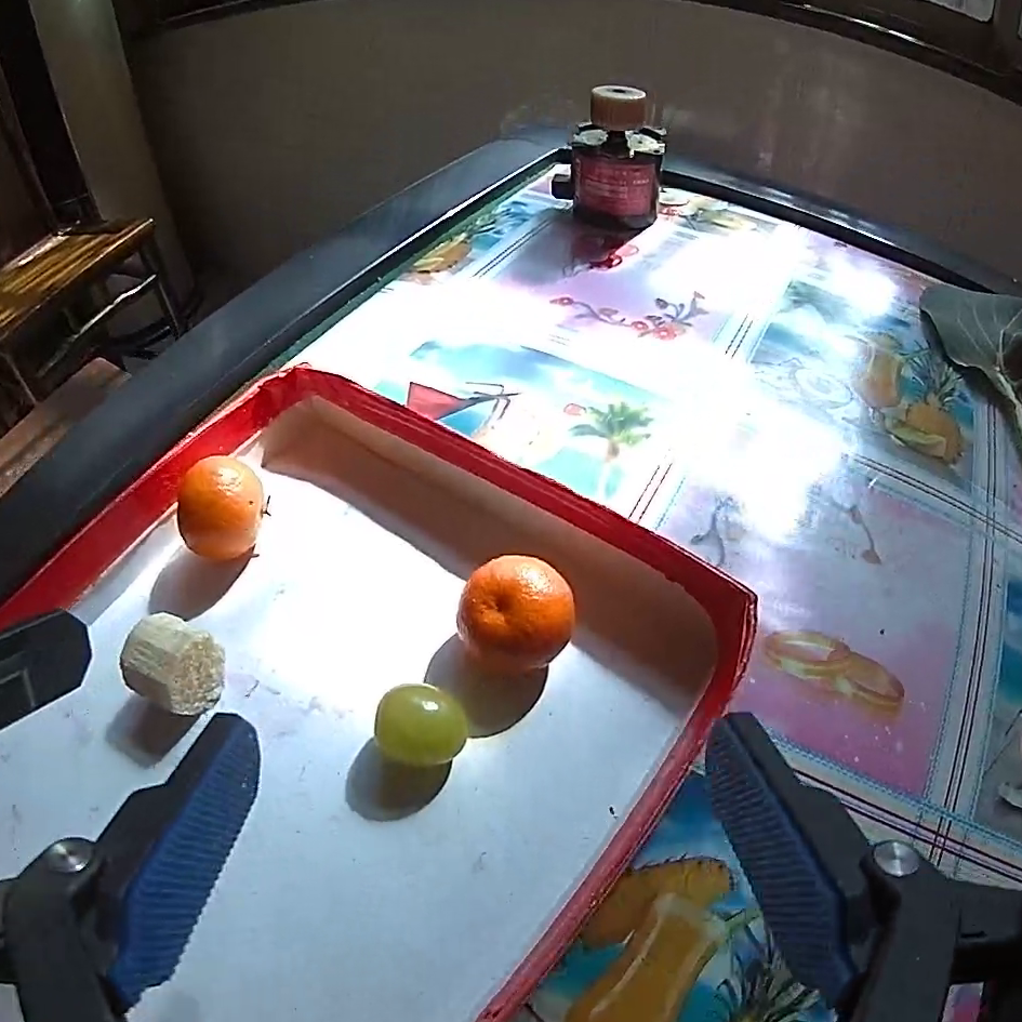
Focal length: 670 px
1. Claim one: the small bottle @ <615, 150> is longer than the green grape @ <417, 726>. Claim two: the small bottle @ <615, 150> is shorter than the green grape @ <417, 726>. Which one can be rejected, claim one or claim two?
Claim two.
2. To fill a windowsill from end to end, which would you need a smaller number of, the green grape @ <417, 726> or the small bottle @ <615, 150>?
The small bottle.
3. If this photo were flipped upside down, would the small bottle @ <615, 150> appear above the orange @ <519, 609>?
No.
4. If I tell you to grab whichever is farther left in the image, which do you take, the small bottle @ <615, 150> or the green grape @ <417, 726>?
The green grape.
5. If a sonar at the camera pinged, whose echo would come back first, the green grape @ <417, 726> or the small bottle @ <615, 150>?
The green grape.
